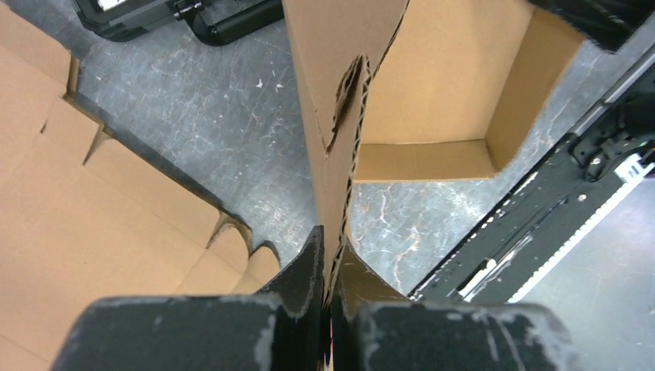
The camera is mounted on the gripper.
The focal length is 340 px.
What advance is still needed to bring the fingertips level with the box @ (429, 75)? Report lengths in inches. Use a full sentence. The gripper's remaining advance to be level with the box @ (429, 75) is 8.9 inches.
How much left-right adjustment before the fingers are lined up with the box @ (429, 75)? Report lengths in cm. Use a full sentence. In the left-right direction, the box @ (429, 75) is displaced from the claw by 10.3 centimetres to the right.
